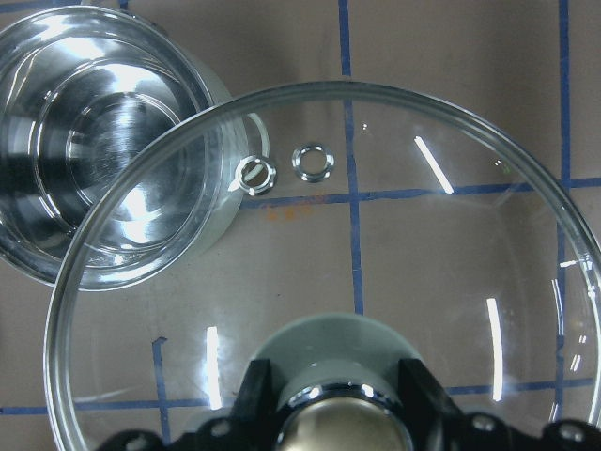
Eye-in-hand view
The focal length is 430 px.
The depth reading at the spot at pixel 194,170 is 43.8 cm.
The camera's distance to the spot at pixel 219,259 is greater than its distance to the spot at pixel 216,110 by 30.3 cm.
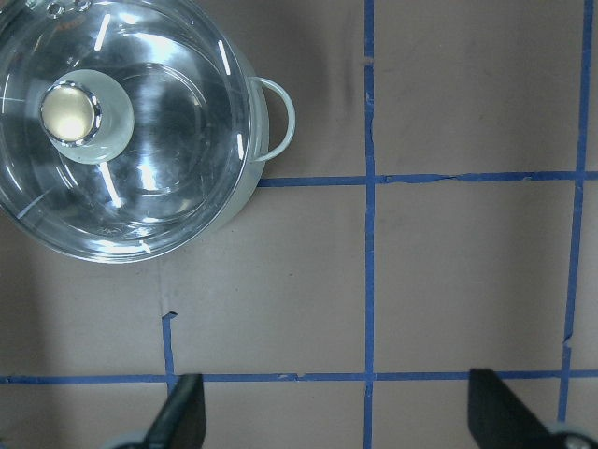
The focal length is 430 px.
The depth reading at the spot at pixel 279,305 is 51.6 cm.
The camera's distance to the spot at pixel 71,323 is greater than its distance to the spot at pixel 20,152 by 13.7 cm.
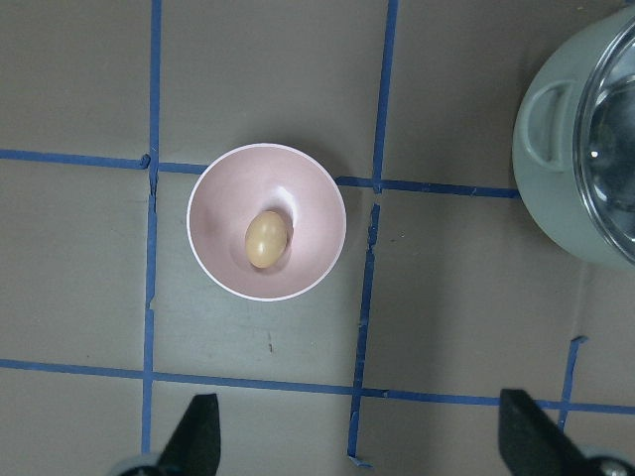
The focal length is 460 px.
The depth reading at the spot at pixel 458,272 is 50.4 cm.
